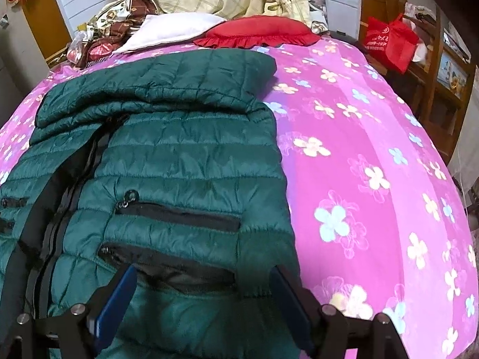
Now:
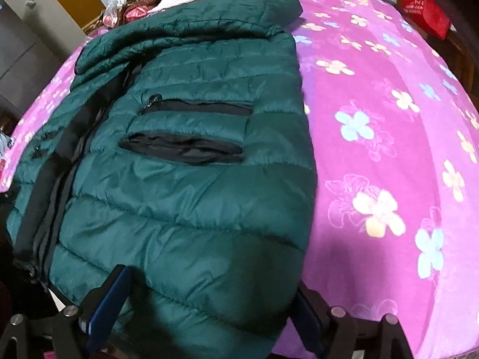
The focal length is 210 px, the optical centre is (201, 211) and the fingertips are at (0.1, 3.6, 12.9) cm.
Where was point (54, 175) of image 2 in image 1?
[25, 269]
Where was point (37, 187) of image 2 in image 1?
[9, 282]
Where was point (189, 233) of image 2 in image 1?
out of view
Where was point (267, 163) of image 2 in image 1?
[260, 292]
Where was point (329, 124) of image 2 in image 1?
[309, 225]
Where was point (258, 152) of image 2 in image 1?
[250, 280]
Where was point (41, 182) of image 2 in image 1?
[13, 277]
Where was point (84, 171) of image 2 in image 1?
[62, 277]
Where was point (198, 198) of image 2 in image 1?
[202, 335]
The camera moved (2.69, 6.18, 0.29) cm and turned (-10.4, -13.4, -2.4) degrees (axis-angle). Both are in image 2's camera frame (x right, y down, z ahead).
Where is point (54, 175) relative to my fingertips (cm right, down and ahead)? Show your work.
In image 1: (25, 269)
Lens distortion: too large to triangulate
Depth by eye ~ 18.9 cm
Right of the camera ~ -16.4 cm
Down from the camera ~ -4.0 cm
Offset = (right, down, depth) - fingertips = (-16.4, -4.0, 18.9) - (0.1, 3.6, 12.9) = (-16.5, -7.6, 6.0) cm
Would the fingertips close on that exact spot? no
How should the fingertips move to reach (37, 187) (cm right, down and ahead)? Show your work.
In image 1: (9, 282)
Lens distortion: too large to triangulate
Depth by eye ~ 18.2 cm
Right of the camera ~ -18.5 cm
Down from the camera ~ -2.7 cm
Offset = (right, down, depth) - fingertips = (-18.5, -2.7, 18.2) - (0.1, 3.6, 12.9) = (-18.6, -6.3, 5.3) cm
Would the fingertips close on that exact spot? no
